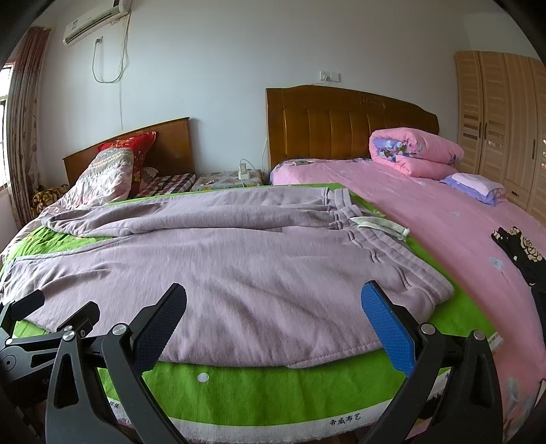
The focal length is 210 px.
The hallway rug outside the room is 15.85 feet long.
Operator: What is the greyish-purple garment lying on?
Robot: A green cloth
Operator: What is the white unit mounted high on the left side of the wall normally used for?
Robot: Cooling or heating the room
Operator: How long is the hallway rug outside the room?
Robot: 15.85 feet
Operator: Is it the rolled pink quilt at (416,150) or the point at (382,224) that's closer to the camera? Answer in a sentence.
Robot: Of the rolled pink quilt at (416,150) and the point at (382,224), the lower depth value goes to the point at (382,224).
Operator: distance from camera to pixel (445,152)? Answer in a sentence.
Robot: From the lens, pixel (445,152) is about 106.1 centimetres away.
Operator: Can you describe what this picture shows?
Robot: A bedroom with wooden headboards and pink bedding, where a greyish-purple garment is spread out on a green cloth in front of two black grippers with blue pads.
